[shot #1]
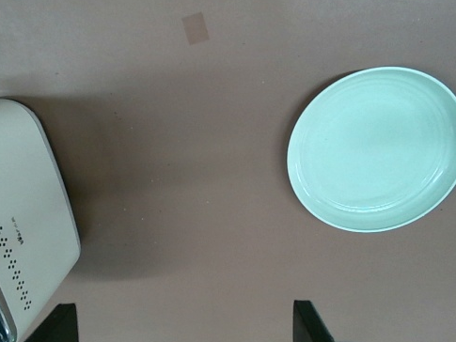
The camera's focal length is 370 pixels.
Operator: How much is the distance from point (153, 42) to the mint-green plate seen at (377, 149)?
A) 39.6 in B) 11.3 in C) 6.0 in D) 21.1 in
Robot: B
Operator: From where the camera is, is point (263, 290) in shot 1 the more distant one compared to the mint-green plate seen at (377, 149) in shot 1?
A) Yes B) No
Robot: A
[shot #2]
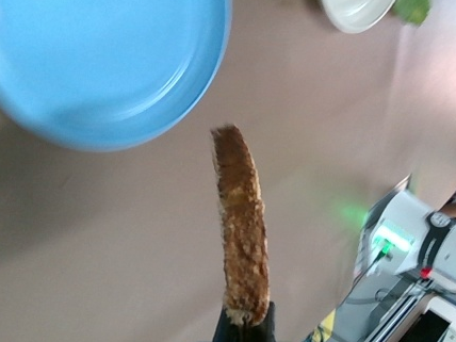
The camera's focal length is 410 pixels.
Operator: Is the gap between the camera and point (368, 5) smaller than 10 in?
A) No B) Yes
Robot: A
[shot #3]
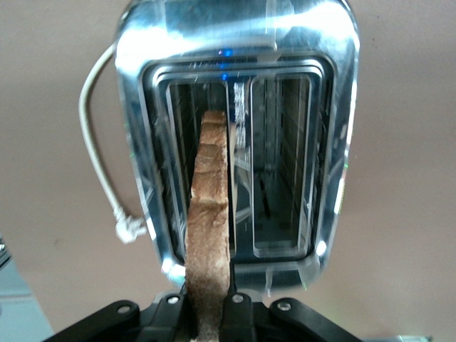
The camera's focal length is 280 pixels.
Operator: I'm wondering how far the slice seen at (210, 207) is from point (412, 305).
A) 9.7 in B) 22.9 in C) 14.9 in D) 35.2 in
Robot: B
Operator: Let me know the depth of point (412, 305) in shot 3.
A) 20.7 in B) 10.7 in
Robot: A
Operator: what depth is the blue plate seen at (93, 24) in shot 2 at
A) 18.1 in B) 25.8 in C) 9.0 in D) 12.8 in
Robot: D
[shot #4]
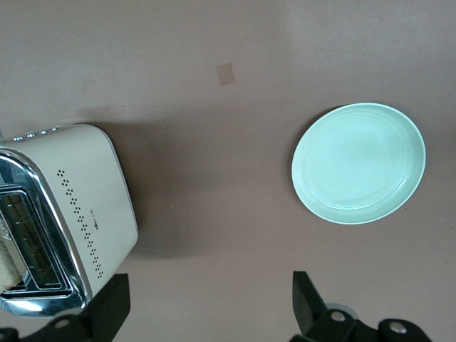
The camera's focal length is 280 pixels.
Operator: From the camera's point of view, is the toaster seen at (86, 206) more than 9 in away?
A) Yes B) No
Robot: A
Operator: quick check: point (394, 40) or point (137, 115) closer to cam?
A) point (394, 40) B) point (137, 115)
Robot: A
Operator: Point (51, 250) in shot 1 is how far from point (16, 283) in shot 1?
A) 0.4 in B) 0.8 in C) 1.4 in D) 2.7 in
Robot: D
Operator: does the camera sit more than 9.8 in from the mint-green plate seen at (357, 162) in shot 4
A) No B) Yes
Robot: B
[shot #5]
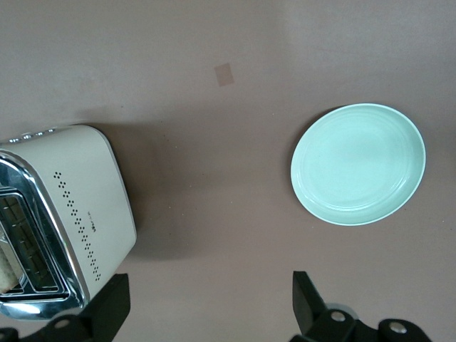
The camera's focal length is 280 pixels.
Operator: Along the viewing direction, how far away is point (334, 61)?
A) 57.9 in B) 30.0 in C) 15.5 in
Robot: C
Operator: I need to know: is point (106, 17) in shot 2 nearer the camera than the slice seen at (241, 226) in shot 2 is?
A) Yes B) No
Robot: B
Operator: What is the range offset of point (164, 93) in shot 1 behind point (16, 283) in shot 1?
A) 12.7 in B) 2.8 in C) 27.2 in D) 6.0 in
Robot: B
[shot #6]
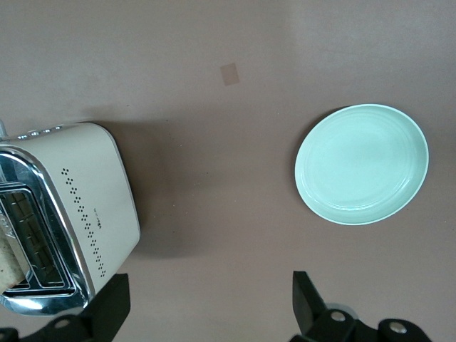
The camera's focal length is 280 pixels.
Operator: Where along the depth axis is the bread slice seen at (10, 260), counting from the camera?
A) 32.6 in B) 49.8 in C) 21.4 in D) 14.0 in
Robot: D
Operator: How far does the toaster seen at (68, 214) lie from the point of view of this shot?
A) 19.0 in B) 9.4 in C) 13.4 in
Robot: C
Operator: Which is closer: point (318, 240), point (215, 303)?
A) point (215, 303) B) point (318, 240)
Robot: B
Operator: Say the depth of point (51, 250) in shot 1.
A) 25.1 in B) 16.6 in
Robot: B
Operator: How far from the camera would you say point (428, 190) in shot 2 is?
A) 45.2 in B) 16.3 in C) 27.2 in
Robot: A
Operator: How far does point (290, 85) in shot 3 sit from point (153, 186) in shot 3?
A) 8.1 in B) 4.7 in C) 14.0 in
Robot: B
